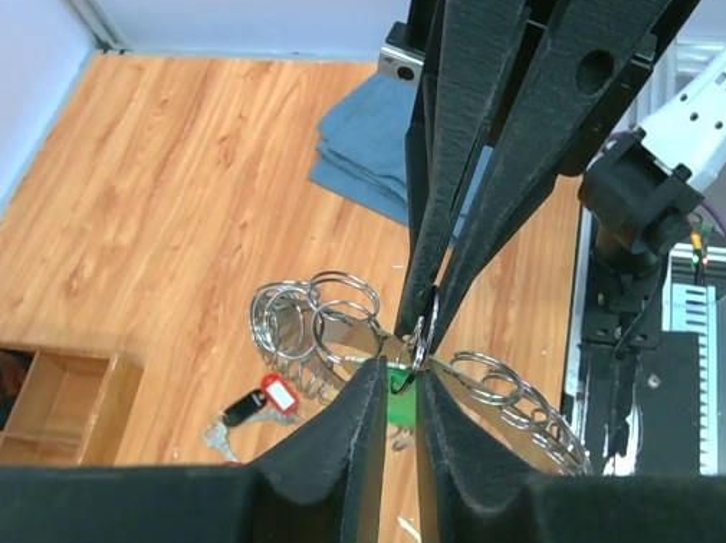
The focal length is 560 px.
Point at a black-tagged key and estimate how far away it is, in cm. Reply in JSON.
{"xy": [249, 404], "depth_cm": 54.8}
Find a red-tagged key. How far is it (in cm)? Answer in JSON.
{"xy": [281, 397], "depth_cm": 54.7}
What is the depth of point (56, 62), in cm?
79.3
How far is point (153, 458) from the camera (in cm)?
54.3
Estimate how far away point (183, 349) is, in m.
0.590
